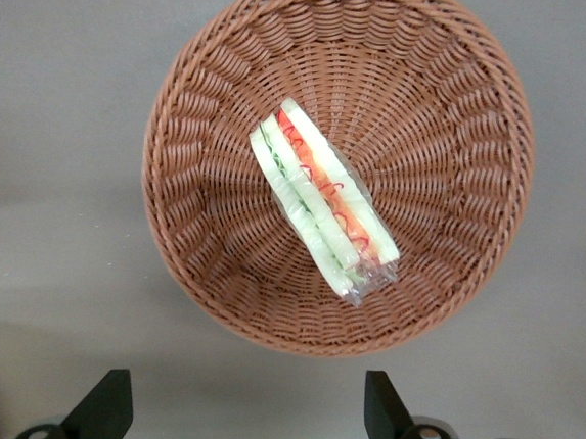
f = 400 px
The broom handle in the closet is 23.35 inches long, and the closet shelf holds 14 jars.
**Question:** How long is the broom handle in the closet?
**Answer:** 23.35 inches

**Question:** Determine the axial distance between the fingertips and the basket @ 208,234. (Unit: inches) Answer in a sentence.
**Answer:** Only counting the approach direction, the basket @ 208,234 is forward of the fingertip plane by 7.7in.

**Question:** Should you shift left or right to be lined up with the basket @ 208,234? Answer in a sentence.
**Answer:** With the gripper as reference, the basket @ 208,234 sits to the left.

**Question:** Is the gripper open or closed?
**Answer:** The gripper is open, with its two black fingers spread apart.

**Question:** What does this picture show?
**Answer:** It shows a wrapped sandwich lying in a round brown woven basket on a grey surface, with two black gripper fingers at the bottom edge.

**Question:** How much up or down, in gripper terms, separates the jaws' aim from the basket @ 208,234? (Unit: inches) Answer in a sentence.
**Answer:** Seen from the wrist camera, the basket @ 208,234 sits off the gripper axis vertically, at 1.3in up.

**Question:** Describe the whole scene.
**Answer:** A round, reddish-brown woven basket sits on a plain grey surface, seen from above. Inside it is a sandwich with white bread and green and orange-red filling, in clear wrapping. Two black gripper fingers reach in from the bottom of the view.

